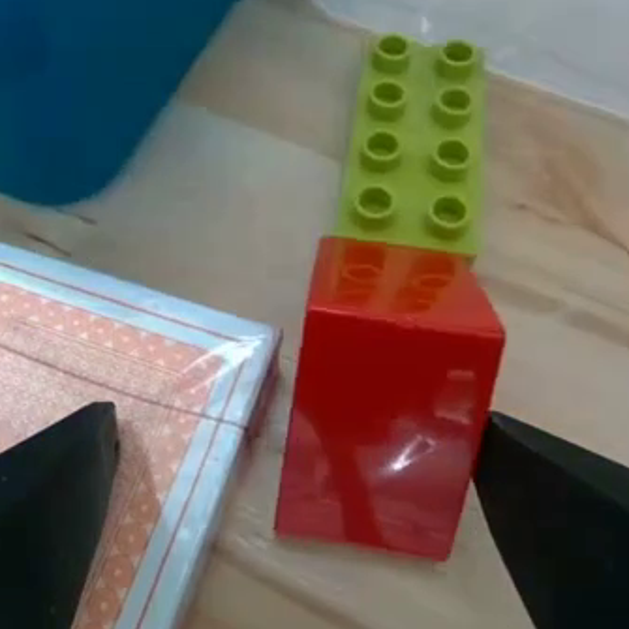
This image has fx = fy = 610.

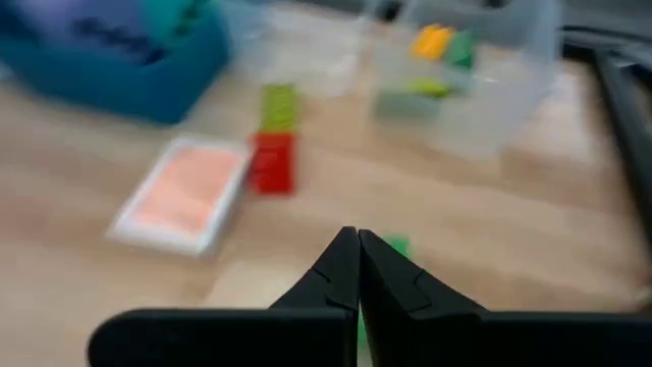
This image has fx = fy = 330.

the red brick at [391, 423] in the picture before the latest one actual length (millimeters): 61
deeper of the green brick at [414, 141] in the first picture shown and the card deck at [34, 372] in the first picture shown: green brick
